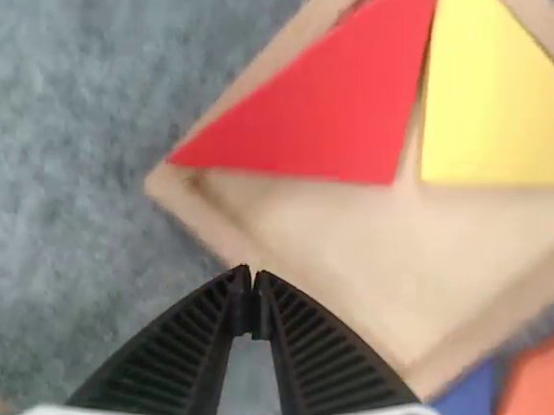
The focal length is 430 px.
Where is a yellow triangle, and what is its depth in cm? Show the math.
Position in the image: (499, 105)
Opposite edges: (503, 4), (503, 185)
Apparent span = 185 - 4 = 181 px
Actual span ≈ 5.1 cm
Depth = focal length * actual span / apparent span = 430 * 5.1 / 181 = 12.1 cm
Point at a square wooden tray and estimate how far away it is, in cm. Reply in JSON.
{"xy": [296, 259], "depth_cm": 14.9}
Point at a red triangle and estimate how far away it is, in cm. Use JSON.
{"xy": [325, 114], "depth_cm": 12.9}
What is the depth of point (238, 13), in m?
0.134
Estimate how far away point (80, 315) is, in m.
0.159
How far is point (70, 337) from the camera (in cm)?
16.0
